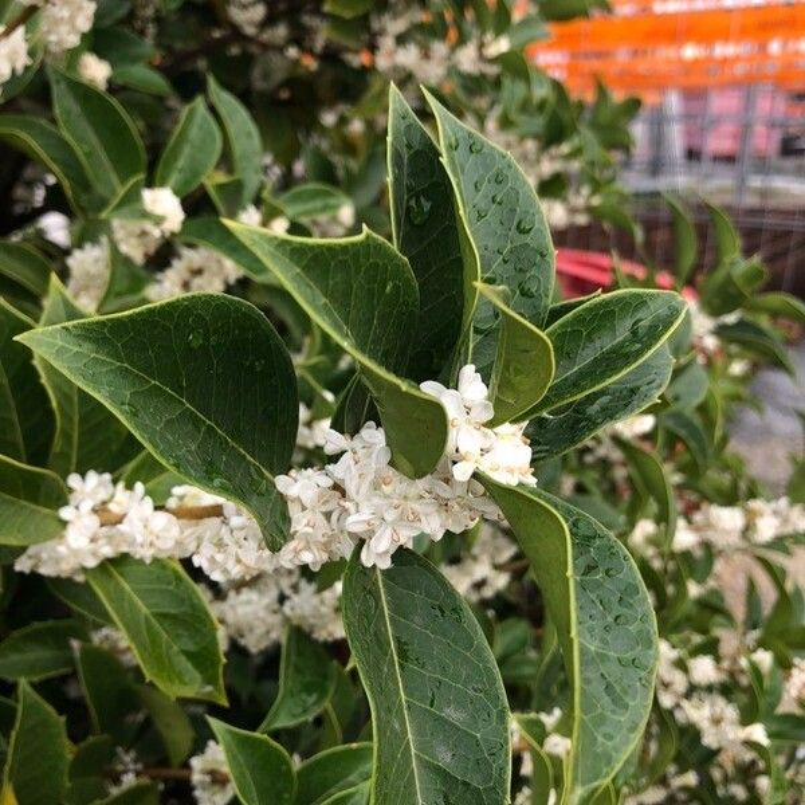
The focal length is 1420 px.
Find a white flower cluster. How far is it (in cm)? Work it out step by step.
Location: (309, 499)
Edge pixels: (15, 564), (530, 455)
Size in pixels = √((530 − 15)² + (564 − 455)²) = 526 px
Real size ≈ 10.9 cm
Distance = focal length × real size ÷ size in pixels = 1420 × 10.9 ÷ 526 = 29.4 cm
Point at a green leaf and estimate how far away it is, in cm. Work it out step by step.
Location: (589, 628)
Edge pixels: (552, 497), (624, 760)
Size in pixels = √((624 − 552)² + (760 − 497)²) = 273 px
Real size ≈ 5.0 cm
Distance = focal length × real size ÷ size in pixels = 1420 × 5.0 ÷ 273 = 26.0 cm
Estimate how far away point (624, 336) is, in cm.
29.4
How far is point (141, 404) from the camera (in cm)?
27.6
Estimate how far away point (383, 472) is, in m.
0.284
